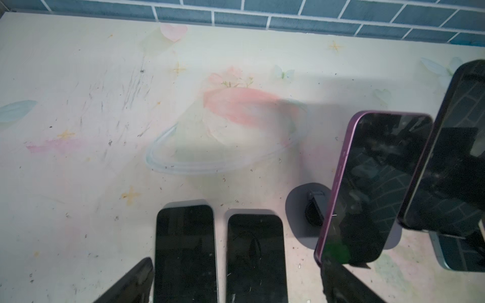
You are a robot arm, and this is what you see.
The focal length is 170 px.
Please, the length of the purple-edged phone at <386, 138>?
Around 0.142 metres
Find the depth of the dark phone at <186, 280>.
Around 0.199 metres
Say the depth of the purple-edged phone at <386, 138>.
Around 0.138 metres
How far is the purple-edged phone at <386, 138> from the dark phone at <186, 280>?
Around 0.240 metres
